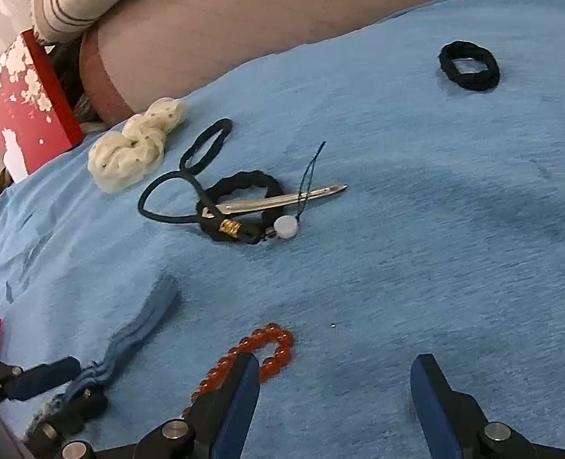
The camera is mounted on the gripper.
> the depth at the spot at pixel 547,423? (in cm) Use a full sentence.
The picture puts the spot at pixel 547,423 at a depth of 8.6 cm.
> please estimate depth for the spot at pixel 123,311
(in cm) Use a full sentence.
The distance between the camera and the spot at pixel 123,311 comes out to 22.8 cm.
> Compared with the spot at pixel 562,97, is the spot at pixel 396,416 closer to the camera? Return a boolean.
True
